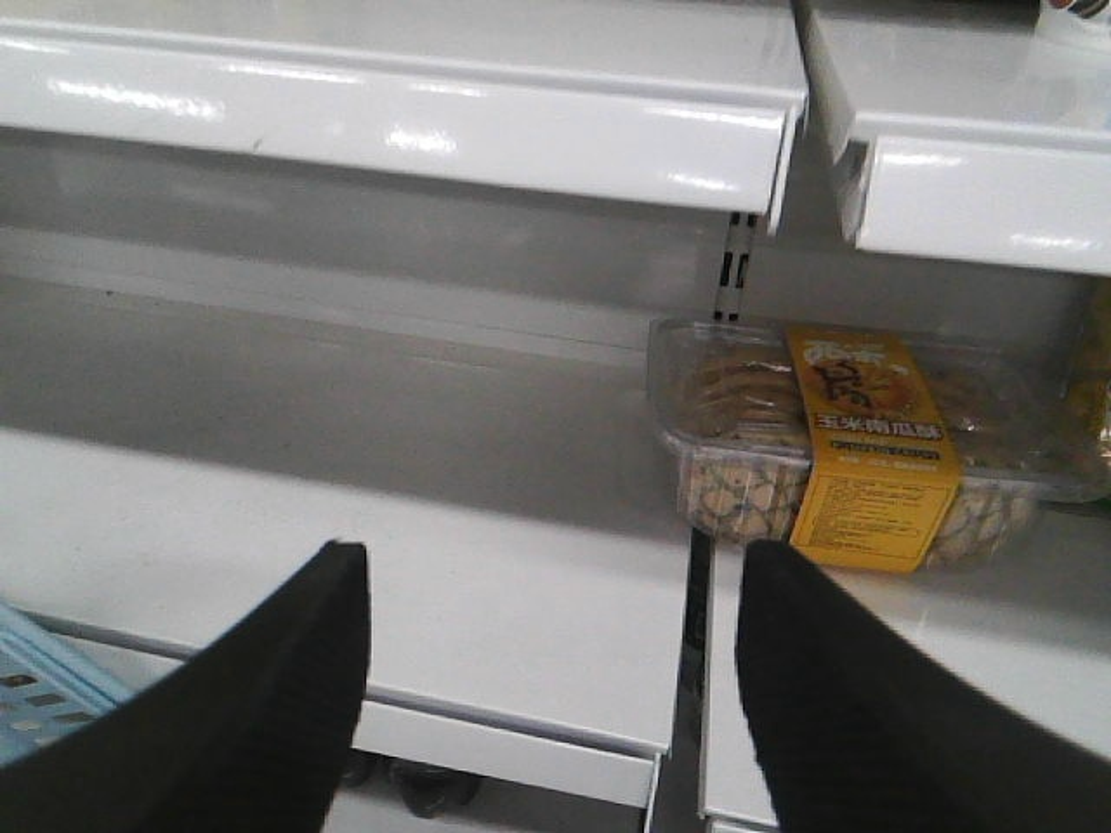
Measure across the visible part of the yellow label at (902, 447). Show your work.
True size ≈ 7.4 cm
Edge pixels: (813, 449), (952, 446)
Apparent size = √((952 - 813)² + (449 - 446)²) = 139 px
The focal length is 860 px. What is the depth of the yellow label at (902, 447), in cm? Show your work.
Depth = focal length · true size / apparent size = 860 · 7.4 / 139 = 45.8 cm
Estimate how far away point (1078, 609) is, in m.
0.48
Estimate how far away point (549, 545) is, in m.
0.50
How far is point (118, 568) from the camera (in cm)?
47.6
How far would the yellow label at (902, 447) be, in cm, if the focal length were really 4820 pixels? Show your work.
Depth = focal length · true size / apparent size = 4820 · 7.4 / 139 = 256.6 cm
